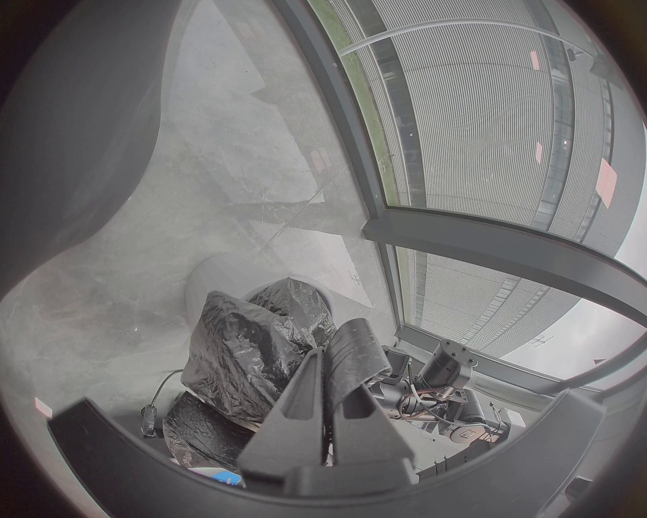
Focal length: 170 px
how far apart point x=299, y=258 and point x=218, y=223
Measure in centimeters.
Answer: 24.8
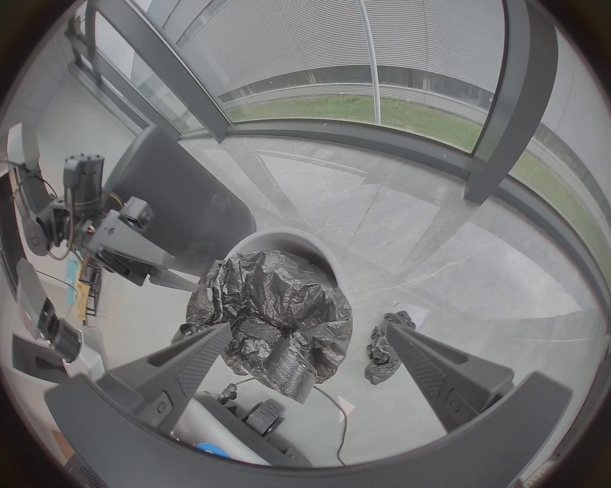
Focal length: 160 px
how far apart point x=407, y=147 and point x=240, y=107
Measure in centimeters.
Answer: 93.6
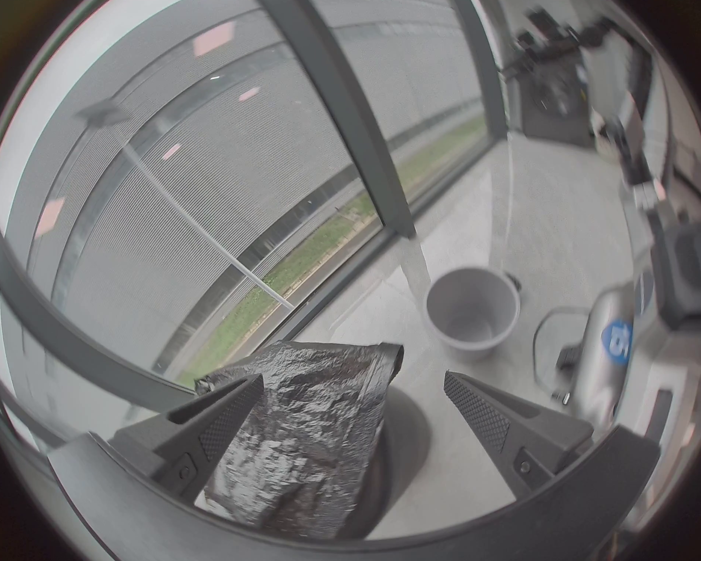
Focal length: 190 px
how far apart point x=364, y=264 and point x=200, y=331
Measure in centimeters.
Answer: 79.7
